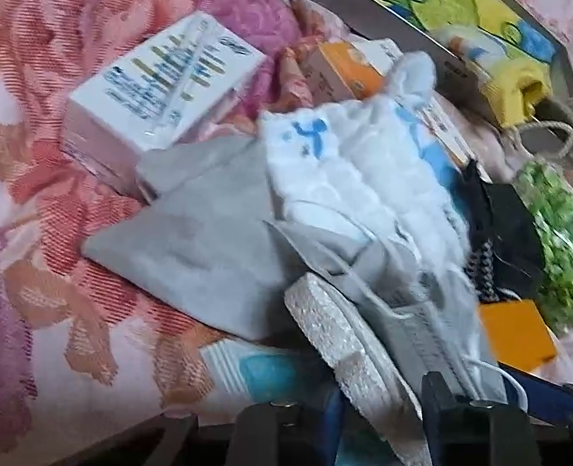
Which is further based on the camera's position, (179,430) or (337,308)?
(337,308)

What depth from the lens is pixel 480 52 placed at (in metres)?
0.345

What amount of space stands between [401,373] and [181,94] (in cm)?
15.8

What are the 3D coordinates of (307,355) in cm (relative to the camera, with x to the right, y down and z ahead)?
(0.7, 4.6, 18.0)

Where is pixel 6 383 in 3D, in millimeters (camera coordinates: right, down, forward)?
(-96, 46, 138)

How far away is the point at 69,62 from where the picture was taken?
0.208 meters

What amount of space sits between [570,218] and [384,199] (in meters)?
0.192

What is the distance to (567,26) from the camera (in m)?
0.600

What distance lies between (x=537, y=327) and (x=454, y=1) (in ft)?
1.319

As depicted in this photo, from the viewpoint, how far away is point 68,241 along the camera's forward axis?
17.0cm

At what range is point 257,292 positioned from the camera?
177 mm

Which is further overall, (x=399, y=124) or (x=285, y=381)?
(x=399, y=124)

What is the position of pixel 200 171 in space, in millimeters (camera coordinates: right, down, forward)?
(-32, -23, 178)

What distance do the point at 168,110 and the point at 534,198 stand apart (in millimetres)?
258

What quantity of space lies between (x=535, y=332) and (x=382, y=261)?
14.7 cm

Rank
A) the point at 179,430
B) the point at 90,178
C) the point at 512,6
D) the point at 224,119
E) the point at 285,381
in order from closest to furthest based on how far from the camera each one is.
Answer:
1. the point at 179,430
2. the point at 285,381
3. the point at 90,178
4. the point at 224,119
5. the point at 512,6

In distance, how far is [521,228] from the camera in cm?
27.9

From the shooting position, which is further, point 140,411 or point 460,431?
point 140,411

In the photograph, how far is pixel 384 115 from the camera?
8.95 inches

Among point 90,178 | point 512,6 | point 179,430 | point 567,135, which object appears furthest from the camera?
point 512,6

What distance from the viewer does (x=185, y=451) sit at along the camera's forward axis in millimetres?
86

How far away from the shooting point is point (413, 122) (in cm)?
23.8

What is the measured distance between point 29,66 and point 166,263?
0.116 metres
